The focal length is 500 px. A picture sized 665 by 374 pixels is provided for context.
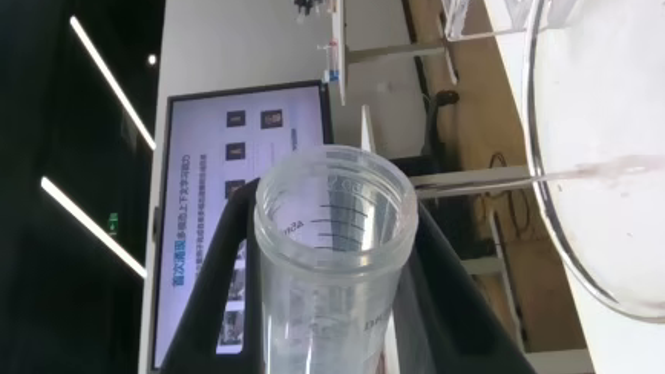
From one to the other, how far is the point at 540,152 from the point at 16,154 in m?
5.188

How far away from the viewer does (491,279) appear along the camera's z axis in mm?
2847

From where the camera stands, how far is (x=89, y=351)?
5.109 metres

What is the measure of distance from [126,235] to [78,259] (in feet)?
2.696

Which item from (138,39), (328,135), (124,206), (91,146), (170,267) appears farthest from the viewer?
(138,39)

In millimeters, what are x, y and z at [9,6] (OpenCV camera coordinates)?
(-3106, -1741, 4556)

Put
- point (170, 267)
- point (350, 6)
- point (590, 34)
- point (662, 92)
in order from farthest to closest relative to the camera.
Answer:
point (350, 6), point (170, 267), point (590, 34), point (662, 92)

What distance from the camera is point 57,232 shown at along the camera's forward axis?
191.24 inches

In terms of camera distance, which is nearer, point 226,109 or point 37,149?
point 226,109

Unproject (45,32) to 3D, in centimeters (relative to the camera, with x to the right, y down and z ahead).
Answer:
(-298.3, -160.4, 494.0)

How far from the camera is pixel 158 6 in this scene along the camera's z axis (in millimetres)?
6903

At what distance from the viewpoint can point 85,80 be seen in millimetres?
5445

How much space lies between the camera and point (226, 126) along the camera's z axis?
3376mm

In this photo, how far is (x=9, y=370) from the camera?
413.4 cm

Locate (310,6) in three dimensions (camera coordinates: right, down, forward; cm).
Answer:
(-15.7, -117.6, 332.7)

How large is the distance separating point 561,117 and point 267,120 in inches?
123.07

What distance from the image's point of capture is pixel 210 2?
4.309 m

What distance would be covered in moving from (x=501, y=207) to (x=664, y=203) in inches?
96.12

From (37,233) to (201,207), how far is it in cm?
257.0

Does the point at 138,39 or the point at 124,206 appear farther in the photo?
the point at 138,39

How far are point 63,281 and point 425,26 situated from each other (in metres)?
4.234

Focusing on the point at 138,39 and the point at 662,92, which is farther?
the point at 138,39

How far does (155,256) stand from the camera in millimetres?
2985
